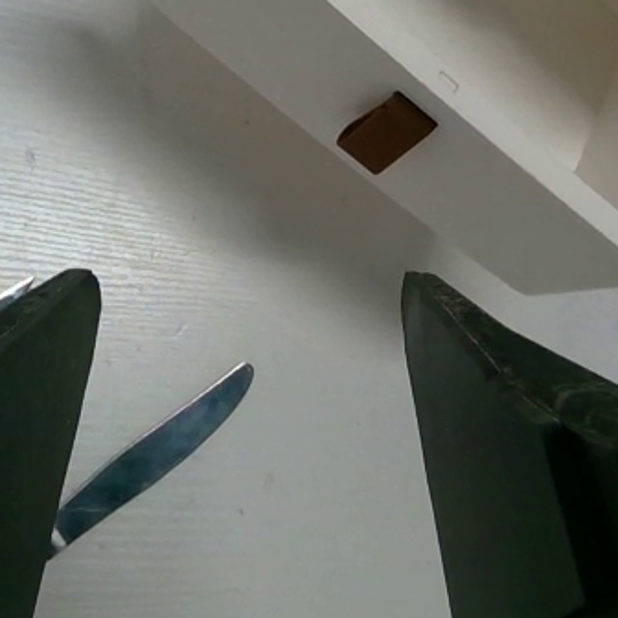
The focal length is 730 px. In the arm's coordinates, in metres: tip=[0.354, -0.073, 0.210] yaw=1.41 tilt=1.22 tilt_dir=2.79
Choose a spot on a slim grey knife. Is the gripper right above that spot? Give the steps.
Slim grey knife: pixel (142, 466)
Going straight down, the gripper lands at: (53, 358)
Gap right in the image ~ 0.043 m
Gap up in the image ~ -0.046 m
Image right, in the arm's axes = (cos(yaw), sin(yaw)) = (cos(1.41), sin(1.41)) = (0.160, 0.987)
Image up, in the arm's axes = (-sin(yaw), cos(yaw)) = (-0.987, 0.160)
Move = gap right * image right + gap up * image up = 0.043 * (0.160, 0.987) + (-0.046) * (-0.987, 0.160) = (0.052, 0.035) m
New position = tip + move = (0.354, -0.073) + (0.052, 0.035) = (0.406, -0.038) m
Distance to move = sqrt(0.052**2 + 0.035**2) = 0.063 m
Lined up (within 0.02 m)? 0.063 >= 0.02, so no
